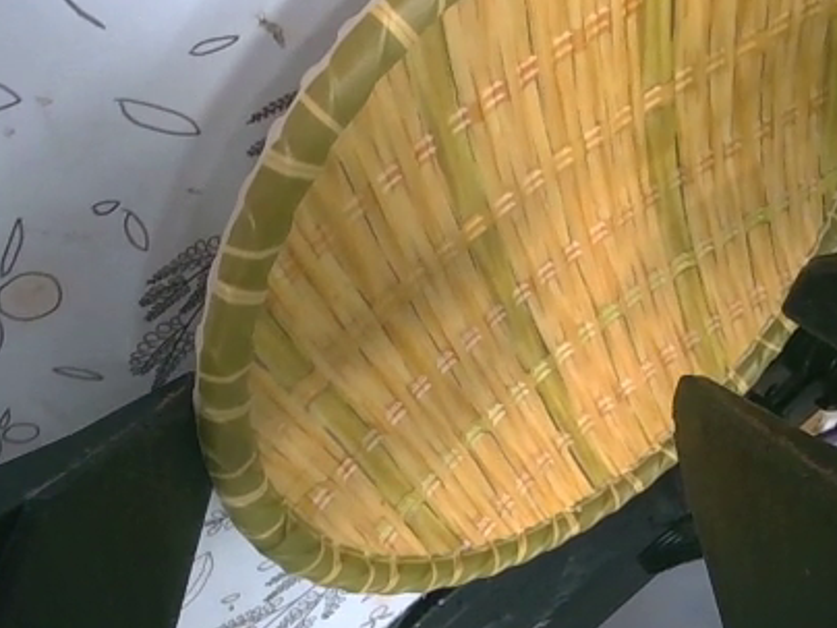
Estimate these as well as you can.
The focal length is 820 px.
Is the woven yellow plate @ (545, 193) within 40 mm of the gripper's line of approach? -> Yes
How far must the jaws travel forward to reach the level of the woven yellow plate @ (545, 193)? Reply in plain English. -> Measured along the approach axis, the fingertips are short of the woven yellow plate @ (545, 193) by 4 cm.
